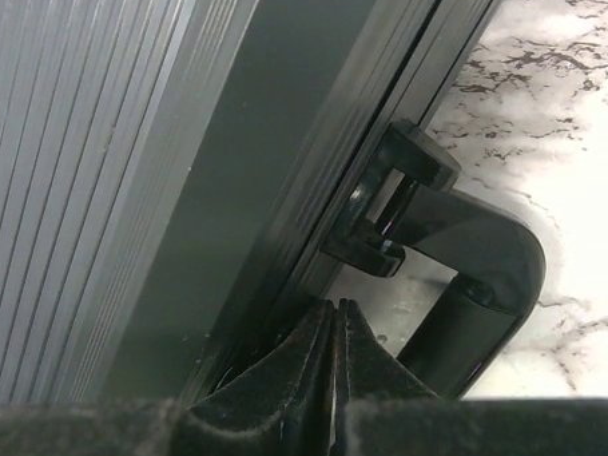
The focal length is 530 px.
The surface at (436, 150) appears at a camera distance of 0.126 m.
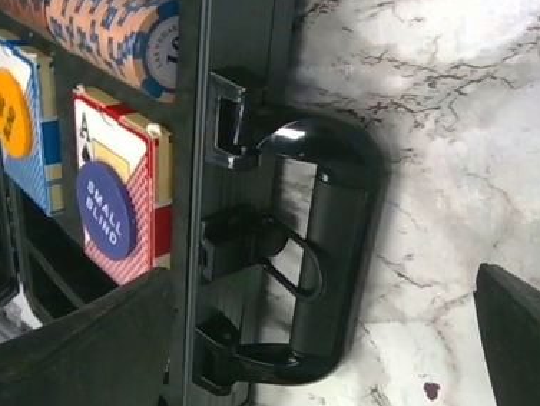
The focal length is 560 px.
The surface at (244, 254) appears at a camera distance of 0.252 m.
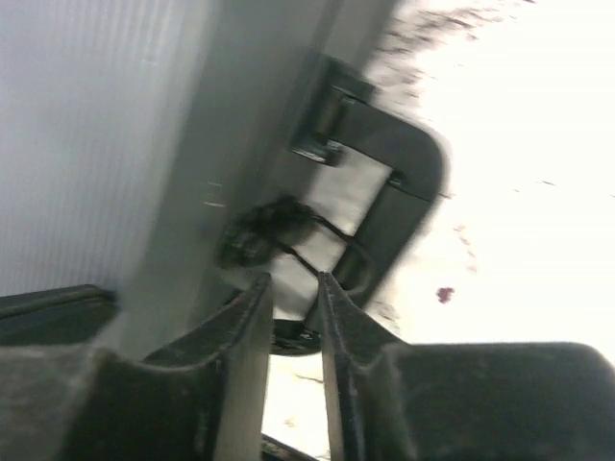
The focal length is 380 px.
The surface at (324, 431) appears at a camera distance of 0.244 m.
